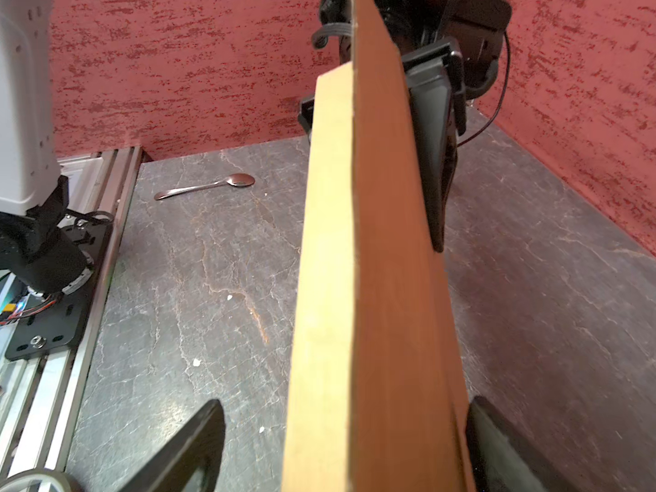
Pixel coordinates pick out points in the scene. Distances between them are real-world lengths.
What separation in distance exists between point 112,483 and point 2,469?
0.344ft

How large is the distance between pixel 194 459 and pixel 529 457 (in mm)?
80

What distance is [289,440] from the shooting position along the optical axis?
63mm

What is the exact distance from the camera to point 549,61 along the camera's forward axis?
1.679 feet

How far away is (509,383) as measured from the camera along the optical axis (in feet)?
1.010

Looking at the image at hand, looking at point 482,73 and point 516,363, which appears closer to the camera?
point 482,73

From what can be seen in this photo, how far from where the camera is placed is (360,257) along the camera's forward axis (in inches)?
2.78

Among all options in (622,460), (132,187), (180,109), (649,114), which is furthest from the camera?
(180,109)

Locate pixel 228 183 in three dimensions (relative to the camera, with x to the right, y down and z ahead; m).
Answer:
(-0.171, -0.102, 0.538)

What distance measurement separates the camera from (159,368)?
34.1 cm

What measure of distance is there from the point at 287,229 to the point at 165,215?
7.80 inches

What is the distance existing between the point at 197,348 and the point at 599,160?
0.631 meters

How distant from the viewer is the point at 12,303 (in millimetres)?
395

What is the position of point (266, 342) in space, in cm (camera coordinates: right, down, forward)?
(-6.8, 10.2, 35.3)

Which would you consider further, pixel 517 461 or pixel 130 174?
pixel 130 174

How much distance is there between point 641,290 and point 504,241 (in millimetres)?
162

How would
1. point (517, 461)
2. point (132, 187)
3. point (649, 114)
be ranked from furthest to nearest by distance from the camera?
1. point (132, 187)
2. point (649, 114)
3. point (517, 461)

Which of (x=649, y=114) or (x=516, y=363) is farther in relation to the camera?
(x=649, y=114)

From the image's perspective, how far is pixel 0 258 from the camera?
0.320m

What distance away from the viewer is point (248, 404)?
31.2 centimetres

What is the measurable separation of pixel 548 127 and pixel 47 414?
80.1cm

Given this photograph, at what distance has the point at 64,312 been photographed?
0.378 m

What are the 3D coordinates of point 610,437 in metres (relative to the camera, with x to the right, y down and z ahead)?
(0.260, 0.165, 0.273)
